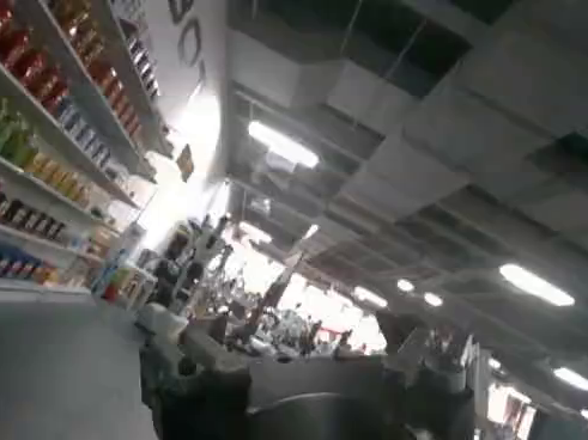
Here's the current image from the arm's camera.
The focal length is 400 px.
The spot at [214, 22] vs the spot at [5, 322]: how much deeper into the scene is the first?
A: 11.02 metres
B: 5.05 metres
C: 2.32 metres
C
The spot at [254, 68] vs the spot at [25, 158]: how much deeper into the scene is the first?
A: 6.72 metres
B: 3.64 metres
B
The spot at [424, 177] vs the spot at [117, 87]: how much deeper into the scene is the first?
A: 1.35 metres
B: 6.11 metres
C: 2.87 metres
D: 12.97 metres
C
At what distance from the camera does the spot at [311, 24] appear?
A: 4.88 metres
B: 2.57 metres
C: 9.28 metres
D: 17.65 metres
A
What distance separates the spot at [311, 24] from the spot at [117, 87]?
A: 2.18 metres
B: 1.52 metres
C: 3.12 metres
C
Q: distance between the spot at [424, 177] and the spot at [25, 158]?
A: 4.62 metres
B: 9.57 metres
A
